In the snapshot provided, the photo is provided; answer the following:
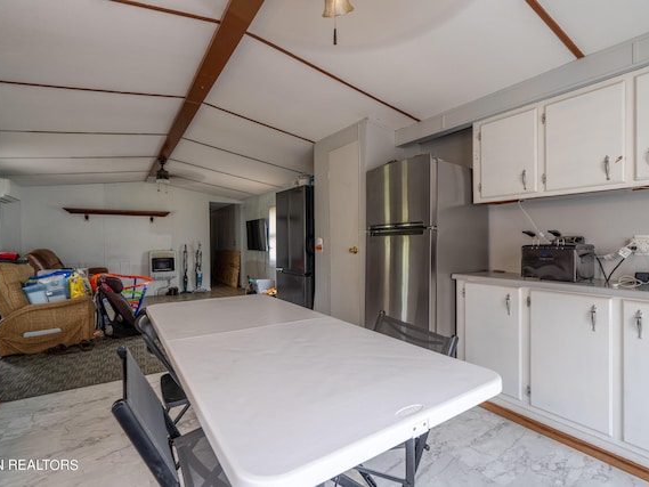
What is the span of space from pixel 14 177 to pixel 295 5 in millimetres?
6913

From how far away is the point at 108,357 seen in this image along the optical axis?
157 inches

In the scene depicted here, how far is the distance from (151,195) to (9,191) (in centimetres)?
279

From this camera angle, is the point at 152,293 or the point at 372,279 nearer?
the point at 372,279

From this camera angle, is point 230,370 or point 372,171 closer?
point 230,370

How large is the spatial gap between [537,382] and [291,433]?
86.8 inches

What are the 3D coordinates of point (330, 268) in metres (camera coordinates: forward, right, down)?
(3.97, 0.08, 0.30)

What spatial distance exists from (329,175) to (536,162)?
2.19 metres

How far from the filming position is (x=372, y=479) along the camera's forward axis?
1.73 metres

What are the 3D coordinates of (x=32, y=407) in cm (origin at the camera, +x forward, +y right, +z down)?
(279, -233, 132)

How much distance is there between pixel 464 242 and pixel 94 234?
27.1ft

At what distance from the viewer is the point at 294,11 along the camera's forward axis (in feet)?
6.90

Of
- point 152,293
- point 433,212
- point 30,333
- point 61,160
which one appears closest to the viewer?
point 433,212

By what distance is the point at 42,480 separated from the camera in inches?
75.7

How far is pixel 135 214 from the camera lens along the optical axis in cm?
822

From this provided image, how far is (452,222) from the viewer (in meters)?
2.78

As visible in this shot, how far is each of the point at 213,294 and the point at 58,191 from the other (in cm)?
402

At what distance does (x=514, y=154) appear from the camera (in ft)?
8.30

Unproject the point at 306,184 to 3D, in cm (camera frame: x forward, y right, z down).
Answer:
(494, -26, -87)

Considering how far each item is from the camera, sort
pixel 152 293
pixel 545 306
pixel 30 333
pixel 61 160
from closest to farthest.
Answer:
pixel 545 306 → pixel 30 333 → pixel 61 160 → pixel 152 293

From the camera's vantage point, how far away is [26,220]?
7340 millimetres

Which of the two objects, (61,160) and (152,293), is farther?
(152,293)

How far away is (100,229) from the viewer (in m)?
8.01
